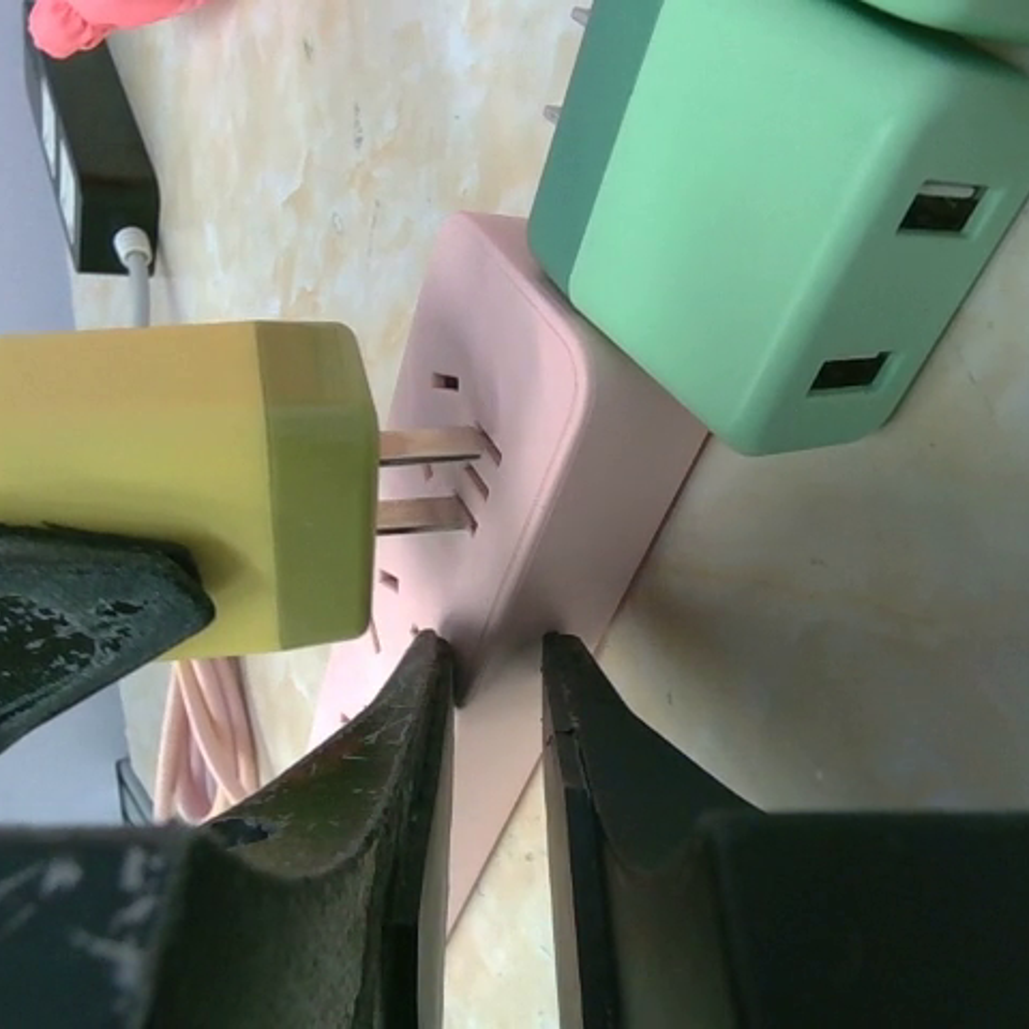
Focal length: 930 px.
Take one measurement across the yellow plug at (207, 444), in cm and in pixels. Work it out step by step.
Physical size ≈ 4.2 cm
Edge pixels: (202, 327), (217, 654)
Size in pixels = √((217 - 202)² + (654 - 327)²) = 327 px
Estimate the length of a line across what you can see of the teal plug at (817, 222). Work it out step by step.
Physical size ≈ 4.9 cm
Edge pixels: (575, 71), (955, 308)
Size in pixels = √((955 - 575)² + (308 - 71)²) = 448 px
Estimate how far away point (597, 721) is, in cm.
10.4
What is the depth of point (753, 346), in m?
0.089
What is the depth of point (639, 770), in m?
0.089
